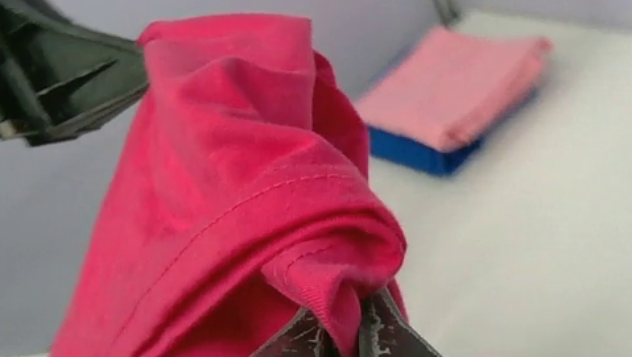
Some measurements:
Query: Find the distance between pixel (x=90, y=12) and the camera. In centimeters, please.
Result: 76.0 cm
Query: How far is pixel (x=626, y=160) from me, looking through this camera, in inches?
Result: 23.4 in
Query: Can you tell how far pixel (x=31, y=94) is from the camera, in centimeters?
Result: 33.7 cm
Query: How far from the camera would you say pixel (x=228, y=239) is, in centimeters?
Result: 13.1 cm
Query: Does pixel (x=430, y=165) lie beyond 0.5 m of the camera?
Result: yes
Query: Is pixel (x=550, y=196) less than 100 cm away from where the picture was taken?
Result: yes
